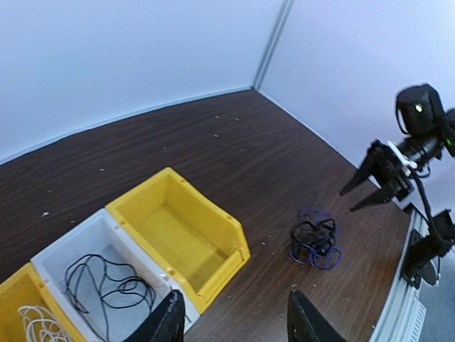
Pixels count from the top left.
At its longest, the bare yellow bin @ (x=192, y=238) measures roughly eighteen centimetres.
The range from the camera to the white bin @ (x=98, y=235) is twenty-eight centimetres.
